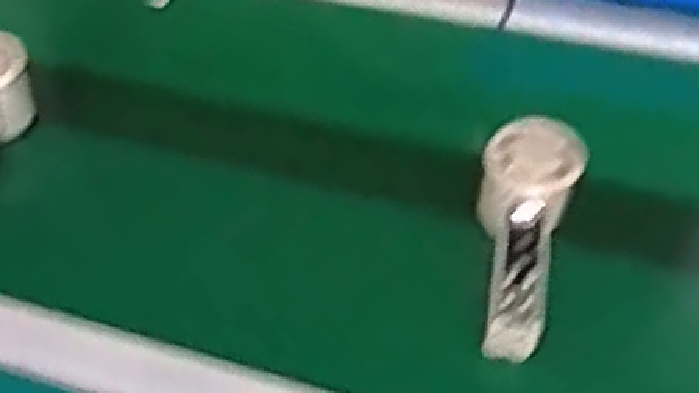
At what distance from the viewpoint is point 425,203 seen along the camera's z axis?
0.777 metres

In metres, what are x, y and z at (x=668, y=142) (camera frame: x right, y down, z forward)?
(0.232, -0.039, 0.816)

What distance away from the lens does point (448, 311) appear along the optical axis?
0.804 meters

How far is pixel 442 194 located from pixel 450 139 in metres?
0.040

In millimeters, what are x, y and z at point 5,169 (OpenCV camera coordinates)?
(-262, -21, 763)

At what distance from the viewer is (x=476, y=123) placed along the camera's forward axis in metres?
0.780

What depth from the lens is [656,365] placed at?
80.7 cm

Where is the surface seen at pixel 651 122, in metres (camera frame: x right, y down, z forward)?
(0.220, -0.055, 0.818)

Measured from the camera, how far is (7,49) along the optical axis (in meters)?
0.710

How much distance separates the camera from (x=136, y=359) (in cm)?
63.2

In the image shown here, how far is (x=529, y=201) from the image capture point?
2.128 feet

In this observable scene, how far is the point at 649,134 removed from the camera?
817mm

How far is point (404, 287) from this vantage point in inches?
32.06
